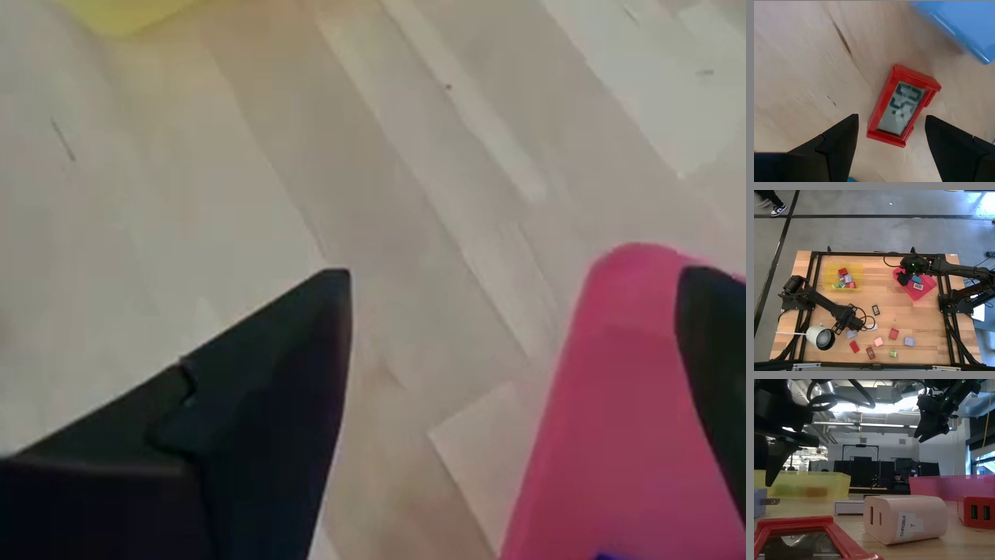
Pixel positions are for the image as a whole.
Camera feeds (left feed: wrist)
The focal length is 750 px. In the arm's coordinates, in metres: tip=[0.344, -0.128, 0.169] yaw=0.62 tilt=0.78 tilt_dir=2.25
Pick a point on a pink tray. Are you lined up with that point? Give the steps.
Pink tray: pixel (640, 421)
Spot straight below the gripper: (509, 426)
Error right in the image ≈ 0.049 m
Error up in the image ≈ 0.002 m
Image right, in the arm's axes = (cos(yaw), sin(yaw)) = (cos(0.62), sin(0.62)) = (0.814, 0.581)
Image up, in the arm's axes = (-sin(yaw), cos(yaw)) = (-0.581, 0.814)
Move = error right × image right + error up × image up = 0.049 × (0.814, 0.581) + 0.002 × (-0.581, 0.814) = (0.039, 0.030) m
New position = tip + move = (0.344, -0.128) + (0.039, 0.030) = (0.383, -0.098) m
Length of the move = √(0.039² + 0.030²) = 0.049 m
Lined up (within 0.02 m)? 0.049 ≥ 0.02, so no
